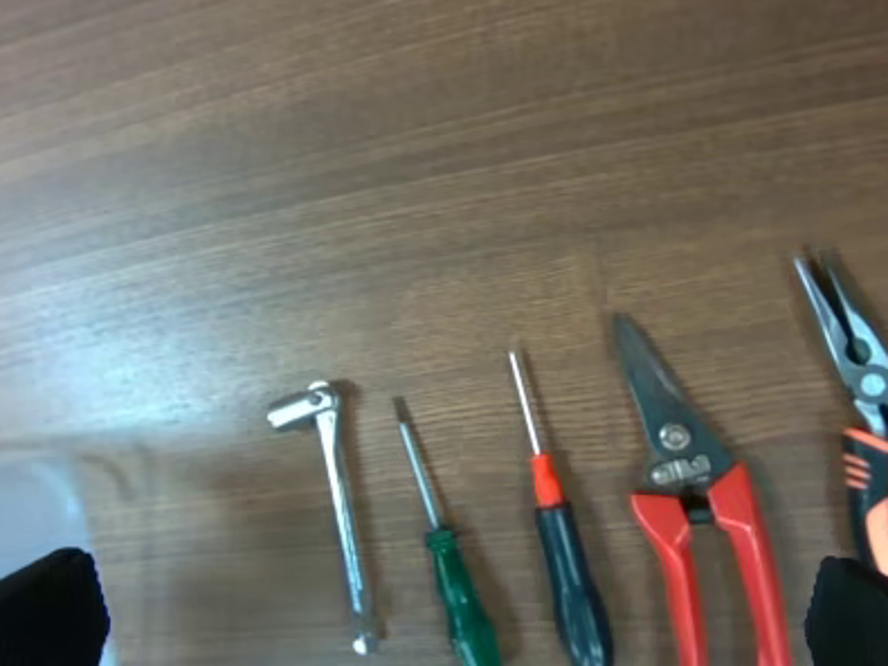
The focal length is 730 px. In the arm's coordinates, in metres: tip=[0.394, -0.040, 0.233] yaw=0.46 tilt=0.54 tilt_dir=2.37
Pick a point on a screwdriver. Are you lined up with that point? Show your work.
Screwdriver: pixel (581, 615)
Where the gripper would land: (564, 440)
Offset right in the picture: about 0.007 m
Offset up in the picture: about -0.073 m
Picture right, in the arm's axes = (cos(yaw), sin(yaw)) = (cos(0.46), sin(0.46)) = (0.896, 0.444)
Picture up, in the arm's axes = (-sin(yaw), cos(yaw)) = (-0.444, 0.896)
Move = offset right * picture right + offset up * picture up = 0.007 * (0.896, 0.444) + (-0.073) * (-0.444, 0.896) = (0.039, -0.062) m
New position = tip + move = (0.394, -0.040) + (0.039, -0.062) = (0.433, -0.102) m
Length of the move = sqrt(0.039^2 + (-0.062)^2) = 0.073 m
Lined up (within 0.02 m)? 0.073 >= 0.02, so no
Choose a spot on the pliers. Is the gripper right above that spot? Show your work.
Pliers: pixel (695, 491)
Where the gripper would land: (564, 440)
Offset right in the picture: about 0.056 m
Offset up in the picture: about -0.020 m
Picture right, in the arm's axes = (cos(yaw), sin(yaw)) = (cos(0.46), sin(0.46)) = (0.896, 0.444)
Picture up, in the arm's axes = (-sin(yaw), cos(yaw)) = (-0.444, 0.896)
Move = offset right * picture right + offset up * picture up = 0.056 * (0.896, 0.444) + (-0.020) * (-0.444, 0.896) = (0.059, 0.007) m
New position = tip + move = (0.394, -0.040) + (0.059, 0.007) = (0.453, -0.033) m
Length of the move = sqrt(0.059^2 + 0.007^2) = 0.059 m
Lined up (within 0.02 m)? 0.059 >= 0.02, so no
